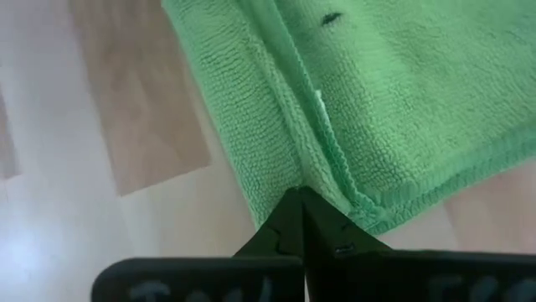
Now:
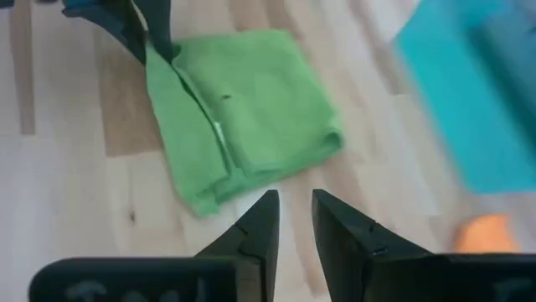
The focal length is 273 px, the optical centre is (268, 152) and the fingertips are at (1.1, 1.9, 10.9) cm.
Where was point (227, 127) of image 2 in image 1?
[338, 93]
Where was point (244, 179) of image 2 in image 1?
[383, 212]
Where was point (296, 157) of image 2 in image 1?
[498, 143]
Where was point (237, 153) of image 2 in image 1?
[363, 152]
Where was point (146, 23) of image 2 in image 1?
out of view
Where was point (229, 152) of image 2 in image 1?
[344, 154]
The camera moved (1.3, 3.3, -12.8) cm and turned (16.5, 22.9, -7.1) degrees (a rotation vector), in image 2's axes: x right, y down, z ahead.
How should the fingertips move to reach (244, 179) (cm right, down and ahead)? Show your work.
In image 1: (383, 212)
Lens distortion: small
Corrected for the turn = (383, 212) rotated by (-16.5, -22.9, 7.1) degrees = (260, 303)
Parallax in y = 303 - 179 = 124 px
Pixels from centre = 303 - 152 = 151 px
Depth = (focal length * move down - pixels from centre * move ahead) / parallax = (273 * 3.3 - 151 * (-12.8)) / 124 = (900.9 - (-1932.8)) / 124 = 2833.7 / 124 = 22.9 cm
Right of the camera = (x - centre x) * depth / focal length = (244 - 268) * 22.9 / 273 = -2.0 cm
Down from the camera = (y - centre y) * depth / focal length = (179 - 152) * 22.9 / 273 = 2.3 cm
Offset = (right, down, depth) - fingertips = (-2.0, 2.3, 22.9) - (1.1, 1.9, 10.9) = (-3.1, 0.4, 12.0) cm
If I closed now, would that point be between the fingertips? no
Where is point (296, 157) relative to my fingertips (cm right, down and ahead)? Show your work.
In image 1: (498, 143)
Lens distortion: small
Corrected for the turn = (498, 143) rotated by (-16.5, -22.9, 7.1) degrees = (353, 236)
Parallax in y = 236 - 157 = 79 px
Pixels from centre = 236 - 152 = 84 px
Depth = (focal length * move down - pixels from centre * move ahead) / parallax = (273 * 3.3 - 84 * (-12.8)) / 79 = (900.9 - (-1075.2)) / 79 = 1976.1 / 79 = 25.0 cm
Right of the camera = (x - centre x) * depth / focal length = (296 - 268) * 25.0 / 273 = 2.6 cm
Down from the camera = (y - centre y) * depth / focal length = (157 - 152) * 25.0 / 273 = 0.5 cm
Offset = (right, down, depth) - fingertips = (2.6, 0.5, 25.0) - (1.1, 1.9, 10.9) = (1.5, -1.4, 14.1) cm
If I closed now, would that point be between the fingertips? no
